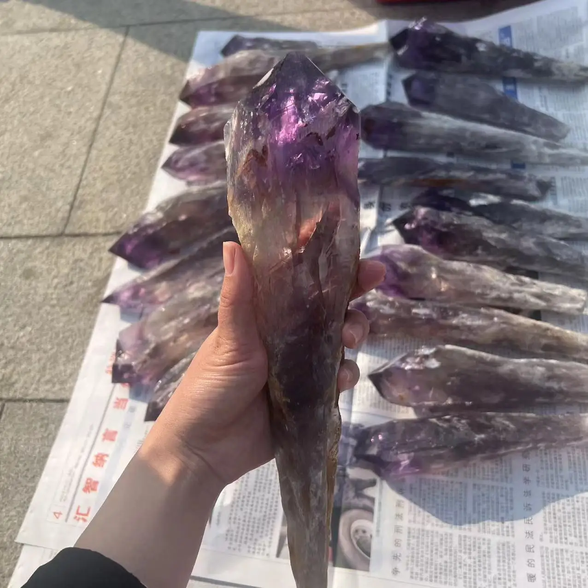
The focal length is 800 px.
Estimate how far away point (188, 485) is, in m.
0.635
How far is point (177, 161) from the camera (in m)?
0.899
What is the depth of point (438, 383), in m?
0.732
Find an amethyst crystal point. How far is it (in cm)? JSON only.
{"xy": [257, 66], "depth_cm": 93.0}
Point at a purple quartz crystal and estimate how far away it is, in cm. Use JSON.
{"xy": [468, 283], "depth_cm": 77.5}
